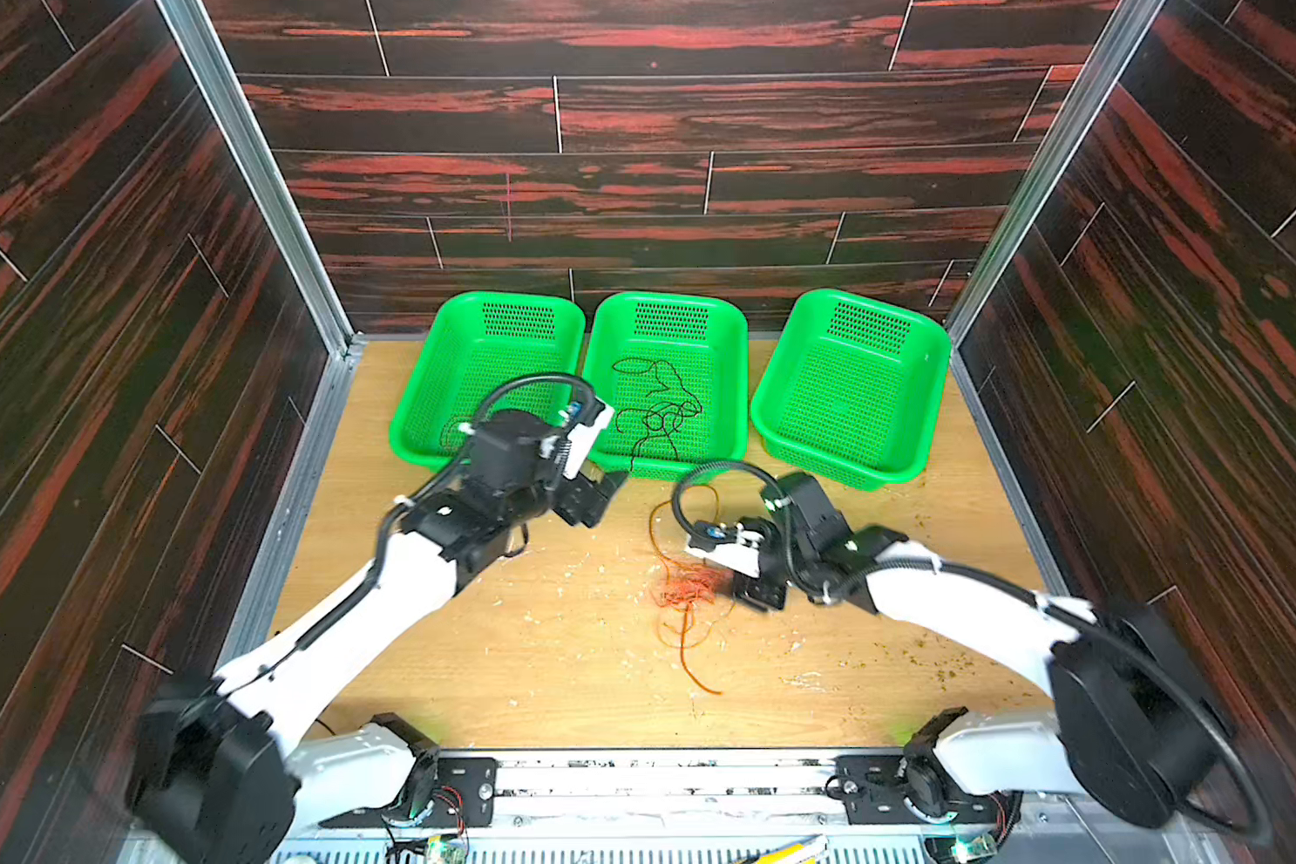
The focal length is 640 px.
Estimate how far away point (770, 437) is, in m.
0.975
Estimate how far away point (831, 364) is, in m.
1.165
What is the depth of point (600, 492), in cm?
71.3
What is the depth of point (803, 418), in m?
1.091
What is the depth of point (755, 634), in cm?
87.7
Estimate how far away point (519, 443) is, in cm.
59.7
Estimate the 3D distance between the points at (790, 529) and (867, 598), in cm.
10.4
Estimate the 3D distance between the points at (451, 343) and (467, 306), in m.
0.073
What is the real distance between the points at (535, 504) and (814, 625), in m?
0.468
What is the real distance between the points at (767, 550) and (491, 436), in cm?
37.6
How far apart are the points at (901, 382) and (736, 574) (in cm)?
56.8
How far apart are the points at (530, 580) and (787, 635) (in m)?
0.367
